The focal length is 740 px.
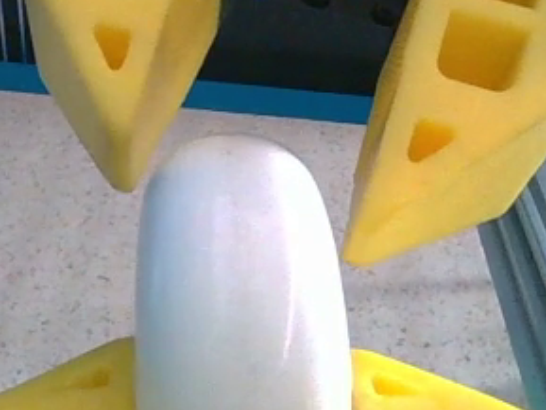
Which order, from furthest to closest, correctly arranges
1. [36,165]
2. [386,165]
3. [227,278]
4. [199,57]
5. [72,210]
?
1. [36,165]
2. [72,210]
3. [199,57]
4. [386,165]
5. [227,278]

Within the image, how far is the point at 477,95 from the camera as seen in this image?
0.094 metres

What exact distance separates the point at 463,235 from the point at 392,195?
1.486ft

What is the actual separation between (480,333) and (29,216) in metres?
0.302

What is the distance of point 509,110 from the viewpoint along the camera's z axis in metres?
0.094

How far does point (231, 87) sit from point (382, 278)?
260mm

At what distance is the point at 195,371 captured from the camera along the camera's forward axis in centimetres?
6.3

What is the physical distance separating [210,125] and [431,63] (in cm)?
51.6

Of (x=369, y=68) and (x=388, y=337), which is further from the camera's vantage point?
(x=369, y=68)

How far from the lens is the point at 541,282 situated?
1.711 feet

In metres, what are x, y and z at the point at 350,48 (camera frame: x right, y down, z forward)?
(0.069, -0.140, 0.647)

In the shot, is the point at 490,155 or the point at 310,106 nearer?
the point at 490,155

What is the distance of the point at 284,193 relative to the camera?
0.072 meters

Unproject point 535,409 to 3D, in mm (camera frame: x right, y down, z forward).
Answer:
(147, 113, 435)

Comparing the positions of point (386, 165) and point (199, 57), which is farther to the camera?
point (199, 57)

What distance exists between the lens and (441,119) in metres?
0.093

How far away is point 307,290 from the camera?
0.066 metres

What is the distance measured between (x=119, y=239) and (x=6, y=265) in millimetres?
74

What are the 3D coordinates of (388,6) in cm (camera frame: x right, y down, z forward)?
(2.5, -4.3, 15.8)

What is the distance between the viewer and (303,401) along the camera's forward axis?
6.4 cm

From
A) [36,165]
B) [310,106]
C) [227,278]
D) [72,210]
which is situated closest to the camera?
[227,278]

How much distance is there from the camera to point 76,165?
1.796 feet
